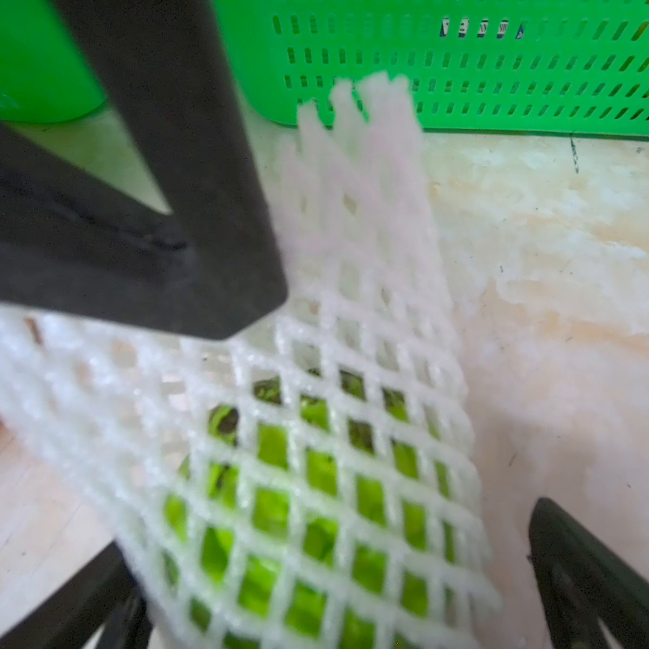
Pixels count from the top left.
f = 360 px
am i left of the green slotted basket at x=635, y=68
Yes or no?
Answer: Yes.
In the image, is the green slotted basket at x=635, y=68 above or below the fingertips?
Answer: Above.
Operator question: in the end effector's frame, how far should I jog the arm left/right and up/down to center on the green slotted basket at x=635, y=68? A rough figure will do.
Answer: Right: 0.12 m, up: 0.11 m.
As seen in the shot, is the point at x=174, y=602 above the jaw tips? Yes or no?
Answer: No.
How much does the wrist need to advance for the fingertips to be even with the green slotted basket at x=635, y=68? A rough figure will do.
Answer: 0.12 m.
